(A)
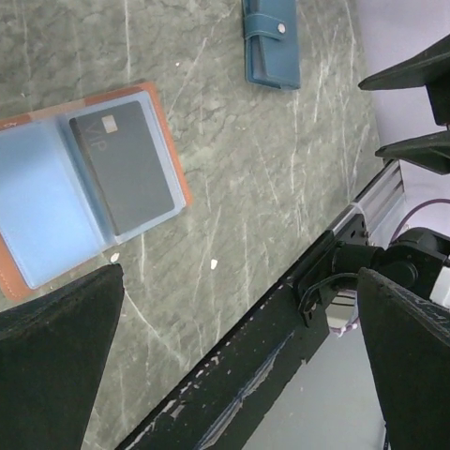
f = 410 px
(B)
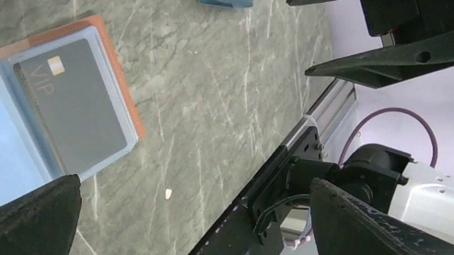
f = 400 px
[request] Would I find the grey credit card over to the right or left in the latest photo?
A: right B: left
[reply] B
